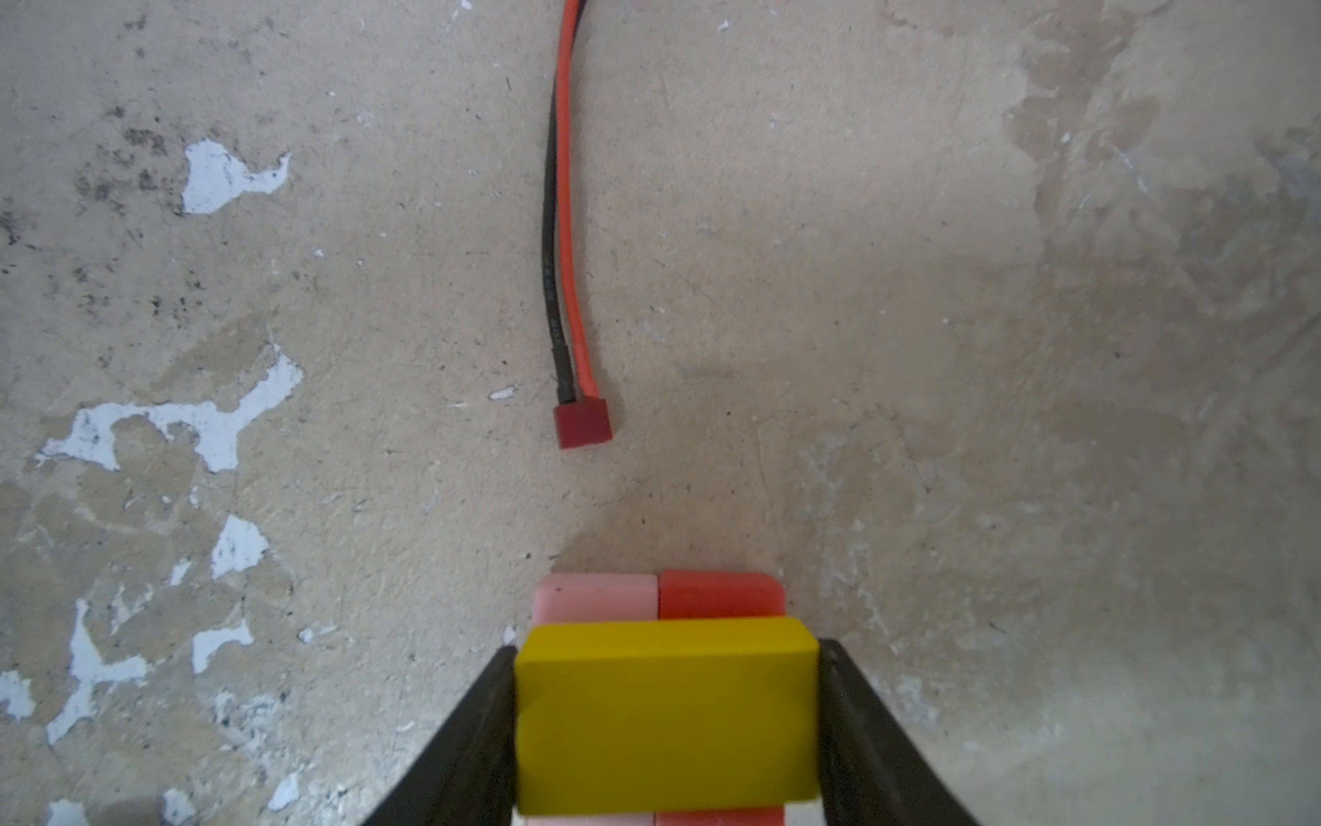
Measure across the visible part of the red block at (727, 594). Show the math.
Actual size ~ 3.0 cm
Opposite edges: (658, 594), (784, 594)
Size in the image = 784 - 658 = 126 px
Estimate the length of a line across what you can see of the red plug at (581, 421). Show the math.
Actual size ~ 1.4 cm
Opposite edges: (556, 426), (609, 416)
Size in the image = sqrt((609 - 556)**2 + (426 - 416)**2) = 54 px
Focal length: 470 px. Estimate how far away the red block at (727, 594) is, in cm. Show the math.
Depth = focal length * actual size / size in the image = 470 * 3.0 / 126 = 11.2 cm
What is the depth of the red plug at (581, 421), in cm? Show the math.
Depth = focal length * actual size / size in the image = 470 * 1.4 / 54 = 12.2 cm
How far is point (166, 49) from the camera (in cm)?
13.7
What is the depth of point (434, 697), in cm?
12.0
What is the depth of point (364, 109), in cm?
13.6
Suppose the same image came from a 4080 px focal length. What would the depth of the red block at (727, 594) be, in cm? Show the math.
Depth = focal length * actual size / size in the image = 4080 * 3.0 / 126 = 97.1 cm
